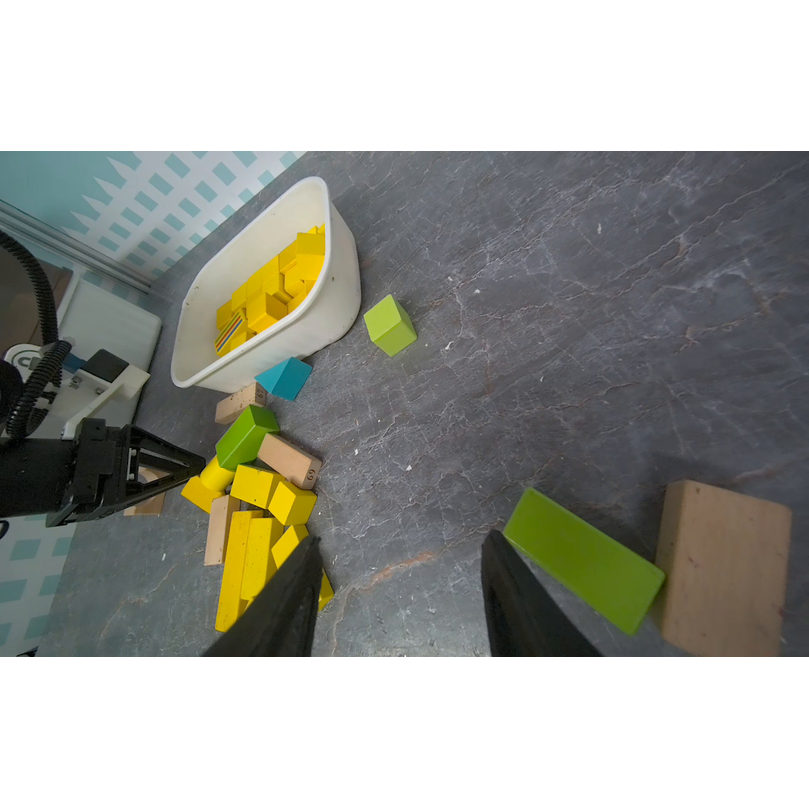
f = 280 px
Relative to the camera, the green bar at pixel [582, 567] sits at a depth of 12.8 centimetres.
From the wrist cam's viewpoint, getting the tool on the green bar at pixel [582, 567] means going down.
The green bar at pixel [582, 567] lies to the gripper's right.
